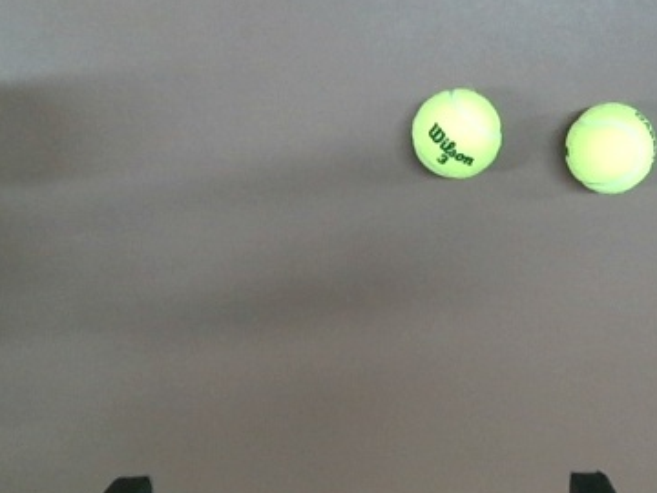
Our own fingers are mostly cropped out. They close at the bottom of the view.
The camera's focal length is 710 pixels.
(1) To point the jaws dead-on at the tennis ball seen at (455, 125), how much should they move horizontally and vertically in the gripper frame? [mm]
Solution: 47 mm to the right and 94 mm up
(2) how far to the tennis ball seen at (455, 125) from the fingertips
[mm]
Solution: 373 mm
